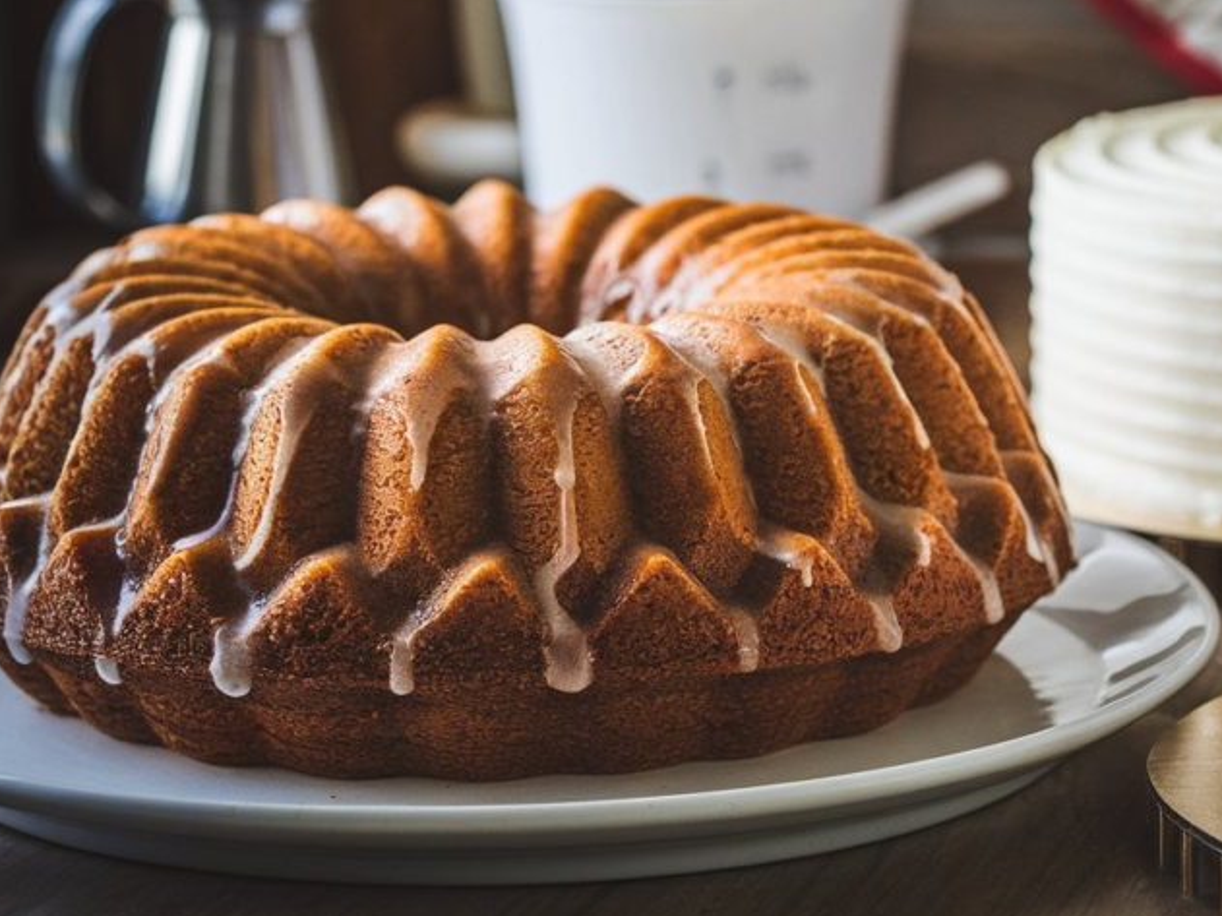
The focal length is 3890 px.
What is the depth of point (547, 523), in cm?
82.7
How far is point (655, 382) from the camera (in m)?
0.842
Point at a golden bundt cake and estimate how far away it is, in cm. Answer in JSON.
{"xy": [498, 487], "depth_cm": 83.3}
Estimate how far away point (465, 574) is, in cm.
82.0
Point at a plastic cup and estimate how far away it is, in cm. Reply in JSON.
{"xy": [719, 66], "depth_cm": 124.8}
